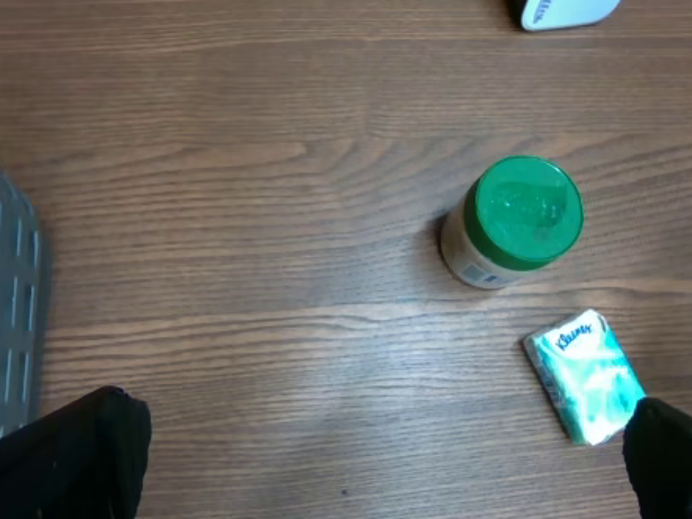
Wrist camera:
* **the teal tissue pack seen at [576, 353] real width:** 2.1 inches
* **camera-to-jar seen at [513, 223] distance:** 11.3 inches
